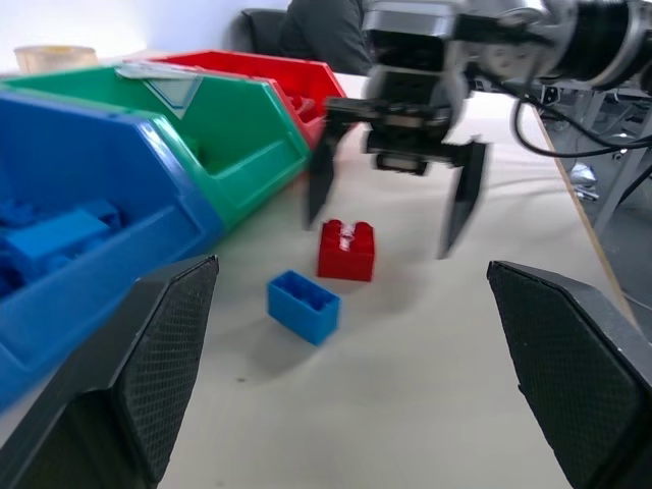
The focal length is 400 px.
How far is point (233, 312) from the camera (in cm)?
19.3
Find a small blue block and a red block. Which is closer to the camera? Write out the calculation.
Small blue block: pixel (300, 305), depth ≈ 17.1 cm
Red block: pixel (347, 247), depth ≈ 21.6 cm
Depths: 17.1 < 21.6
Closer: small blue block
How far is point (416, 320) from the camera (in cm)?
19.6
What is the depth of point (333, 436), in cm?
14.1
